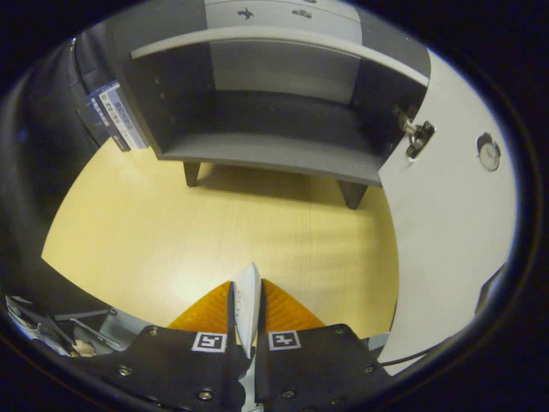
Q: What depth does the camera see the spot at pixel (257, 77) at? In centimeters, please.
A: About 35.7 cm from the camera.
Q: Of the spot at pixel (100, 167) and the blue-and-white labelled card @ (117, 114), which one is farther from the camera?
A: The spot at pixel (100, 167), by depth.
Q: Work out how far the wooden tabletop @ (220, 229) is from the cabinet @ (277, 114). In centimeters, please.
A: Approximately 25.9 cm.
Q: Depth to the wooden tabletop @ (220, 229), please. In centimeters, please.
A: It's about 29.2 cm away.
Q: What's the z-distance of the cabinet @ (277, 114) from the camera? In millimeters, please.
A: I'd say 313 mm.
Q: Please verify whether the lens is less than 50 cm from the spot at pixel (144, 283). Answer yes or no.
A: Yes.
